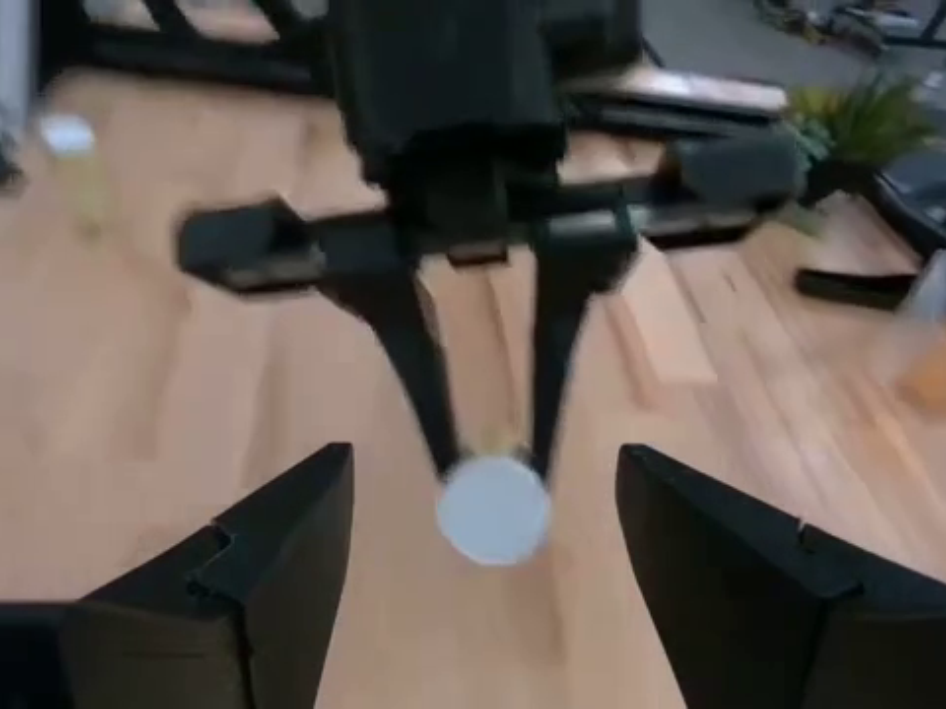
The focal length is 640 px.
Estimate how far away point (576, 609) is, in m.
0.278
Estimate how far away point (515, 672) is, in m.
0.256
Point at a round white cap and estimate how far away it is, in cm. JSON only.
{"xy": [67, 134], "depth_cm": 36.2}
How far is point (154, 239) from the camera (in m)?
0.401
